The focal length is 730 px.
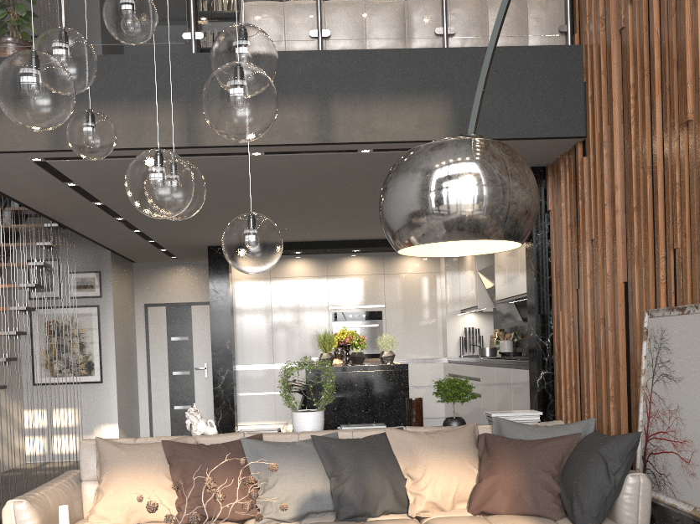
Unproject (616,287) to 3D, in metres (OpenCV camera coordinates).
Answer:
(1.60, 0.16, 4.47)

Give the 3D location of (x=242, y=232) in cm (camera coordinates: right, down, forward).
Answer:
(-40, -11, 279)

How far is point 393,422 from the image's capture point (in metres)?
6.30

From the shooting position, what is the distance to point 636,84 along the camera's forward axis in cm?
431

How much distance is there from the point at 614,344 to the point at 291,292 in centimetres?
553

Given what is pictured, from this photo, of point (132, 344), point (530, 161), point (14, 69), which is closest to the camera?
point (14, 69)

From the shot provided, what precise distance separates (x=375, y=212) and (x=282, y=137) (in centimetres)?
261

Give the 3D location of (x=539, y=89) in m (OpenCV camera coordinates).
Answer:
(1.24, -1.11, 5.06)

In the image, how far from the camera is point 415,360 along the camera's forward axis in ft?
31.3

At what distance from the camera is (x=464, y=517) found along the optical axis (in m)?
3.70

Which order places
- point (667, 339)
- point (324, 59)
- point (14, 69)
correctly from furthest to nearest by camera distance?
point (324, 59)
point (667, 339)
point (14, 69)

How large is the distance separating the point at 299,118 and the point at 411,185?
11.9ft

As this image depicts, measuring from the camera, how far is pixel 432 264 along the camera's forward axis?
9698 millimetres

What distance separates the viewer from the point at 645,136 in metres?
4.18

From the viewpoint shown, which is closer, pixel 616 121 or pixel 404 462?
pixel 404 462

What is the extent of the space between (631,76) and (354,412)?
3.39m

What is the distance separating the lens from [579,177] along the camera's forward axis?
16.9 ft

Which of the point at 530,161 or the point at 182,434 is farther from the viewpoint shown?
the point at 182,434

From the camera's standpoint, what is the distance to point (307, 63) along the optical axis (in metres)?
4.99

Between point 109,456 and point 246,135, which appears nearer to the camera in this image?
point 246,135

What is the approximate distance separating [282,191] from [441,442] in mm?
2965

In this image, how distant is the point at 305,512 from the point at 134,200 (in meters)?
2.05

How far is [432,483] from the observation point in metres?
3.88
